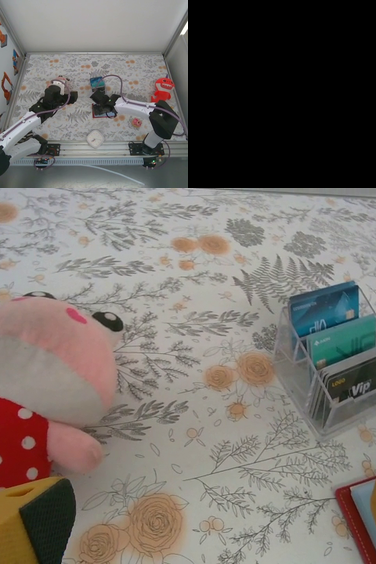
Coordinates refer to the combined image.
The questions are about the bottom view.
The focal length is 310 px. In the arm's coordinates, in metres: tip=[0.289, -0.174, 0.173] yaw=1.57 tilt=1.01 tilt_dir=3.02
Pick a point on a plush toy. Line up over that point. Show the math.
Plush toy: pixel (35, 385)
Where the gripper would land: (180, 537)
Offset right in the picture ≈ -0.105 m
Offset up in the picture ≈ 0.081 m
Picture right, in the arm's axes = (cos(yaw), sin(yaw)) = (cos(1.57), sin(1.57)) = (0.001, 1.000)
Picture up, in the arm's axes = (-sin(yaw), cos(yaw)) = (-1.000, 0.001)
Move = offset right · picture right + offset up · picture up = -0.105 · (0.001, 1.000) + 0.081 · (-1.000, 0.001) = (-0.081, -0.105) m
New position = tip + move = (0.289, -0.174) + (-0.081, -0.105) = (0.208, -0.279) m
Distance to move = √((-0.081)² + (-0.105)²) = 0.133 m
Lined up to begin with (within 0.02 m)? 0.133 ≥ 0.02, so no
